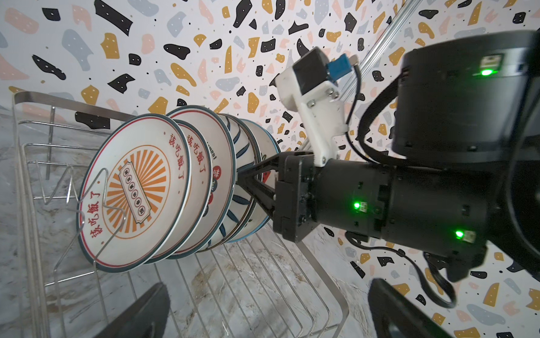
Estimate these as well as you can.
Q: Farther one, the surface at (200, 87) or the surface at (374, 45)?
A: the surface at (374, 45)
Q: How much extra depth does the surface at (461, 309) have over the surface at (292, 271)?
A: 79 millimeters
Q: How far are the surface at (496, 16) and the surface at (292, 271) from each other?
A: 843 millimeters
Q: i need the depth for the surface at (292, 29)
A: 549 millimeters
Q: Guess how far the surface at (405, 283) is from the lens.
A: 610 millimeters
Q: I'd like to know the distance between the surface at (461, 309) and the surface at (200, 87).
A: 866 millimeters
Q: Give me the depth of the surface at (496, 16).
A: 588 millimeters
